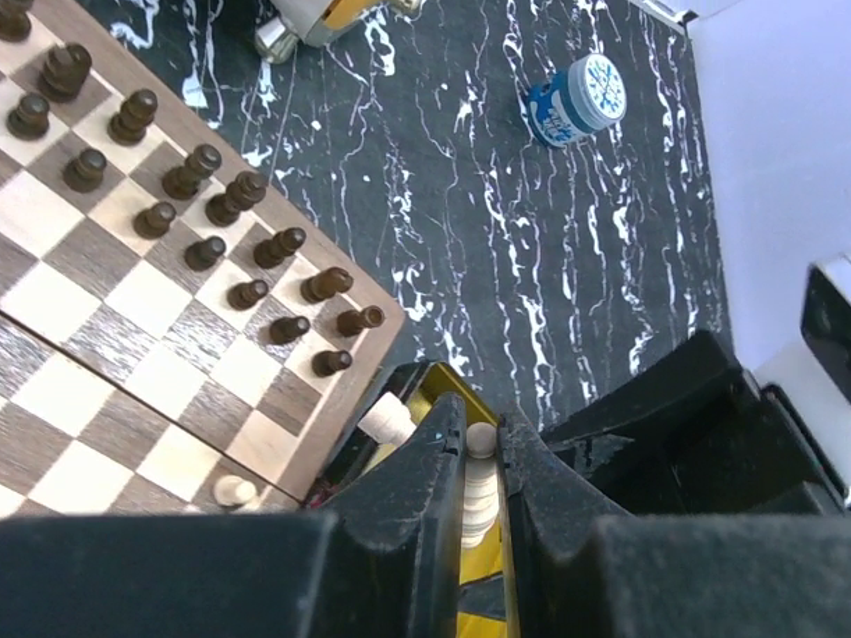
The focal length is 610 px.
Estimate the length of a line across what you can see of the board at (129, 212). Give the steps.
Physical size: about 14.3 cm
Opposite edges: (45, 342), (194, 114)
Size in pixels = sqrt((194 - 45)^2 + (342 - 114)^2) = 272 px
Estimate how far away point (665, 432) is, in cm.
23.7
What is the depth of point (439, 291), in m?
0.47
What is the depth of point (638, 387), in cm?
23.3
